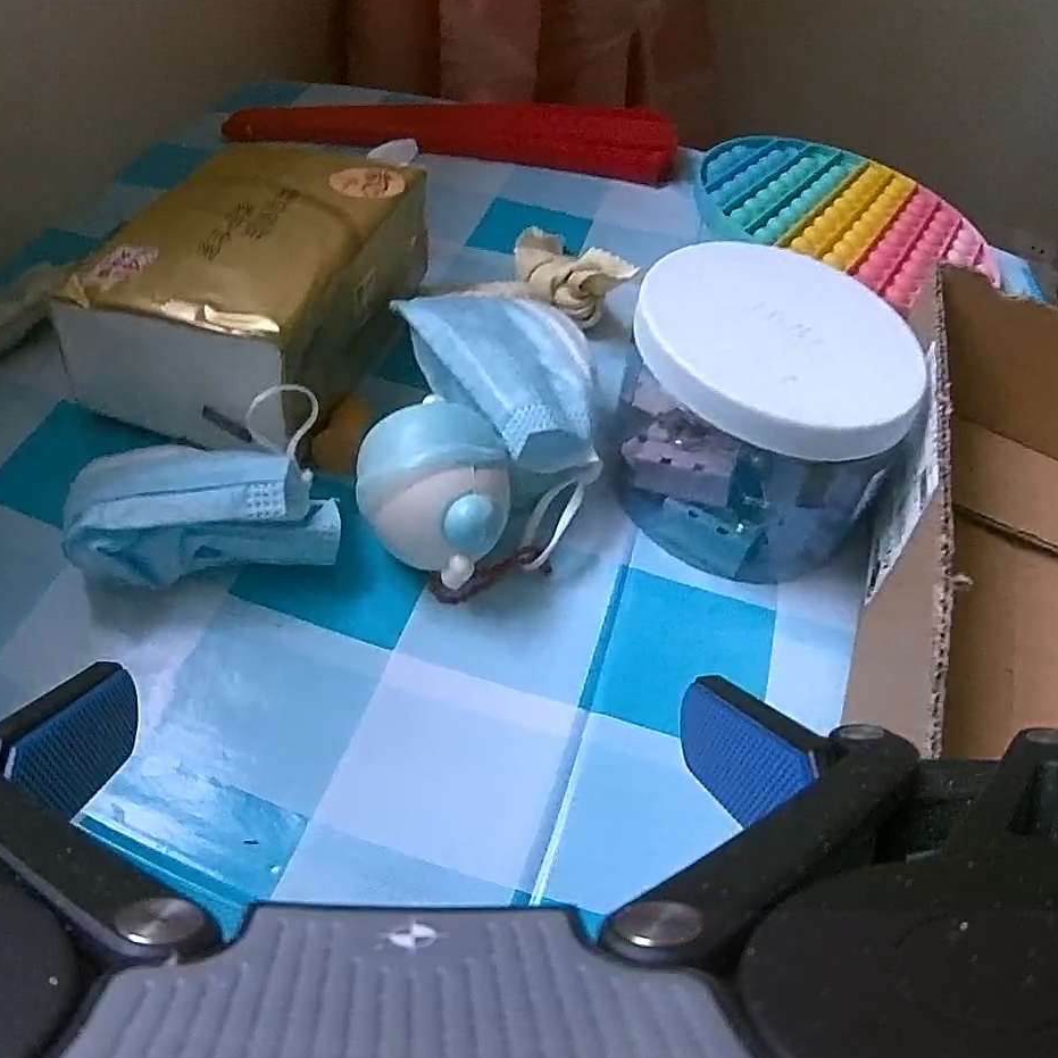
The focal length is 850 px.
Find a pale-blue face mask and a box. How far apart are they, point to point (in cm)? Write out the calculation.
Pale-blue face mask: at (159, 514), depth ≈ 23.1 cm
Box: at (1056, 555), depth ≈ 25.5 cm
Difference in the image plane ≈ 31.7 cm
Depth difference = 25.5 - 23.1 = 2.4 cm
Straight-line distance = sqrt(difference in the image plane^2 + depth difference^2) = sqrt(31.7^2 + 2.4^2) = 31.8 cm
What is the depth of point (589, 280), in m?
0.32
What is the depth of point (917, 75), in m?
0.87
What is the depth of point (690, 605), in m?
0.25
